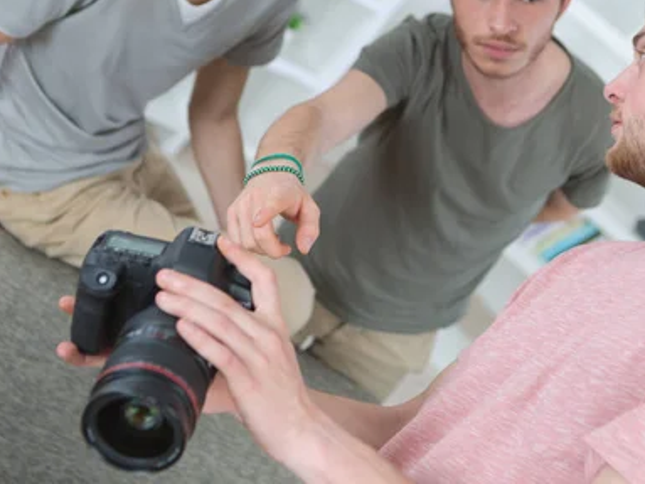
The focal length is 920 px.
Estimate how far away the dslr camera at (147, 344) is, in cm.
78.2
